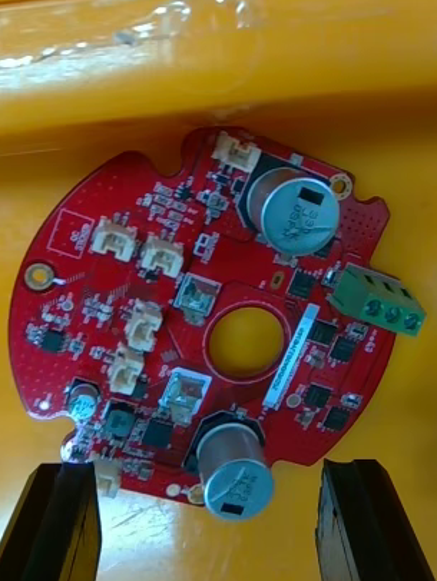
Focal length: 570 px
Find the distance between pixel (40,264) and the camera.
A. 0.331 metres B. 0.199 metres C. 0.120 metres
C. 0.120 metres
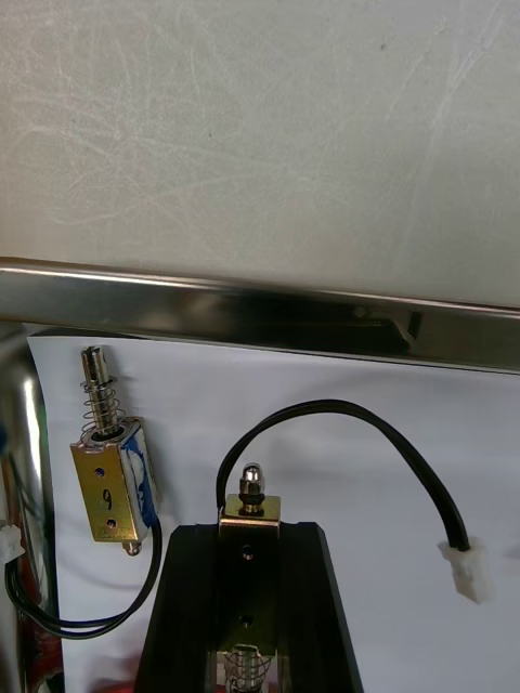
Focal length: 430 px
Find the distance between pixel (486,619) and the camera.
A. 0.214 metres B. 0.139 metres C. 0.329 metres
B. 0.139 metres
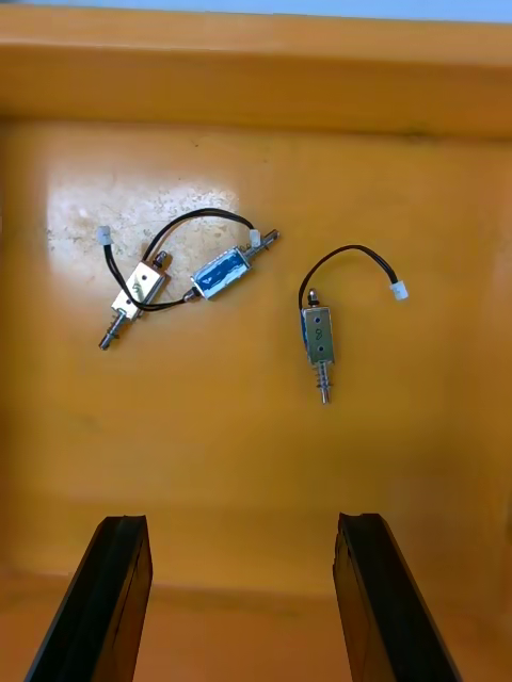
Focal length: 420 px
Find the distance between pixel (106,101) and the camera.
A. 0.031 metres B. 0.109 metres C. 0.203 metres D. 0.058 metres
C. 0.203 metres
